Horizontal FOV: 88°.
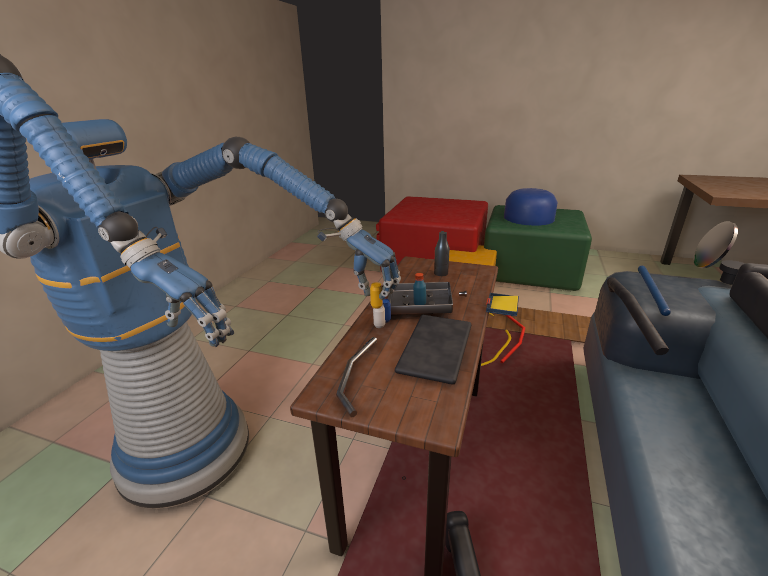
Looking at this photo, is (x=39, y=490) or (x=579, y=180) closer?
(x=39, y=490)

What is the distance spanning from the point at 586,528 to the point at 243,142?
77.96 inches

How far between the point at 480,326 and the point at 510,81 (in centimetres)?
329.3

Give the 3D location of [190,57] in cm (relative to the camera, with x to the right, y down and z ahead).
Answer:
(-147.0, -175.2, 301.9)

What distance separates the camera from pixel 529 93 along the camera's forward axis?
3852mm

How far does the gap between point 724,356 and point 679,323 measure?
0.22 meters

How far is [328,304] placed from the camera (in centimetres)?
334.2

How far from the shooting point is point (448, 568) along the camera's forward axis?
1484mm

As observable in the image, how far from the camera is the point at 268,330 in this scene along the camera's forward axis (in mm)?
3005

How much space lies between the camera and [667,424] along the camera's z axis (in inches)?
61.35

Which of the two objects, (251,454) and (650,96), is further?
(650,96)

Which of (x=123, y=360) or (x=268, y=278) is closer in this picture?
(x=123, y=360)

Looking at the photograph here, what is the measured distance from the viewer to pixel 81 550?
5.222ft

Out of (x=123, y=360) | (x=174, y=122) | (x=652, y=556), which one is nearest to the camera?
(x=652, y=556)

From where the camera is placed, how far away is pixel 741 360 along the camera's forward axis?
148.9 cm

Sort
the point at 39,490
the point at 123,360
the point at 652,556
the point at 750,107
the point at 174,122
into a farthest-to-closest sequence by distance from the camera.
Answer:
the point at 750,107 > the point at 174,122 > the point at 39,490 > the point at 123,360 > the point at 652,556

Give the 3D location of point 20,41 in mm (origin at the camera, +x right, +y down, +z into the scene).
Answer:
(-1853, -1256, 2025)

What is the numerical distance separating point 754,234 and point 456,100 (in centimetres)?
312.1

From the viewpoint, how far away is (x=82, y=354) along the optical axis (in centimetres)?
253.0

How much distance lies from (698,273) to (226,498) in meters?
4.25

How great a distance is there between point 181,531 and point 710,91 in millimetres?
4868

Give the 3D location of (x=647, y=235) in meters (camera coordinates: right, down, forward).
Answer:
(2.691, -0.536, 4.058)

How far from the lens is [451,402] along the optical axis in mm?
1162
